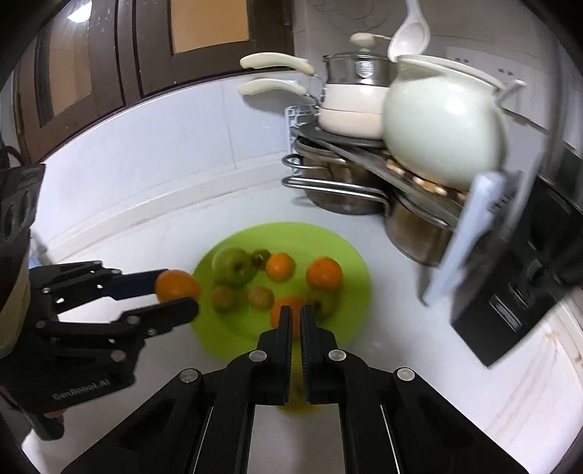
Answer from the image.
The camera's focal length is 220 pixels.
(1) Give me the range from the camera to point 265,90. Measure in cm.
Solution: 32.8 cm
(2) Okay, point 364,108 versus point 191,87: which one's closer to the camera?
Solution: Point 364,108
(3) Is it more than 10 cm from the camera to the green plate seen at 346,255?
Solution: Yep
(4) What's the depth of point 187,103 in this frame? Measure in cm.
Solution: 32.8 cm
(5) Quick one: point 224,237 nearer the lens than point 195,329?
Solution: Nope
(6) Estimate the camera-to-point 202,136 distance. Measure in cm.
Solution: 38.5 cm
